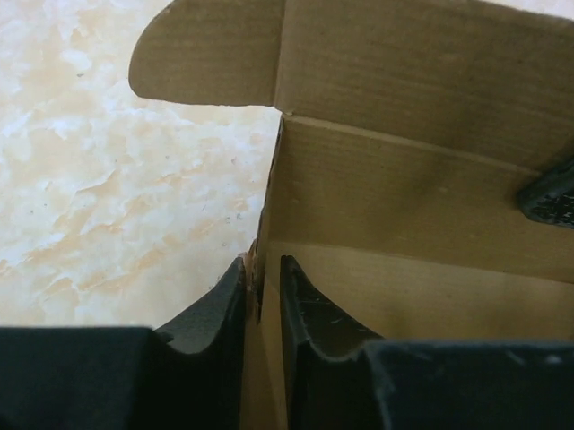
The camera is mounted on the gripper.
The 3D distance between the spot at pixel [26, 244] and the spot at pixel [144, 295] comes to 7.6 centimeters.
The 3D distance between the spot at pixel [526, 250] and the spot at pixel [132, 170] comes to 21.7 centimeters.
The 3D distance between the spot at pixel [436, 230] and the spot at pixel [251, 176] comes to 11.8 centimeters.
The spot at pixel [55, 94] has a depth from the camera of 25.4 centimeters.
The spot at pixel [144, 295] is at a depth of 20.8 centimeters.
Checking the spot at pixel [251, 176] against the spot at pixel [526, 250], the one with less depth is the spot at pixel [526, 250].
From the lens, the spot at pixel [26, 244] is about 21.2 centimeters away.
